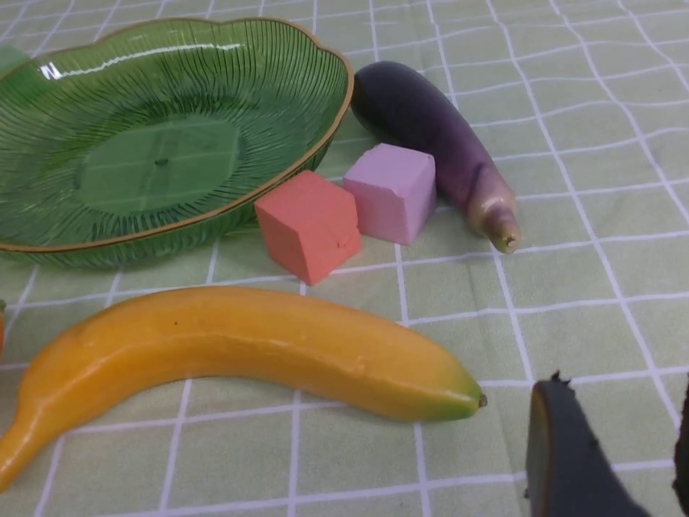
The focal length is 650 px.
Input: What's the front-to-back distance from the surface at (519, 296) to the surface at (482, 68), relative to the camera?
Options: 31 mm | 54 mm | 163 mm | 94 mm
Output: 163 mm
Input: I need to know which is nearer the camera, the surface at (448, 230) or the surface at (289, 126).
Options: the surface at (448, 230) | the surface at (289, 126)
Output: the surface at (448, 230)
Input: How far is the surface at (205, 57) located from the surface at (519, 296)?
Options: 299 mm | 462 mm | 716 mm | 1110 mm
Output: 299 mm
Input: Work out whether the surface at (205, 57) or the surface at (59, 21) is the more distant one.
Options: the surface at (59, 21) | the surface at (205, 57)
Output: the surface at (59, 21)
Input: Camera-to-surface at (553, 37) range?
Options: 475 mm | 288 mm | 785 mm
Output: 475 mm
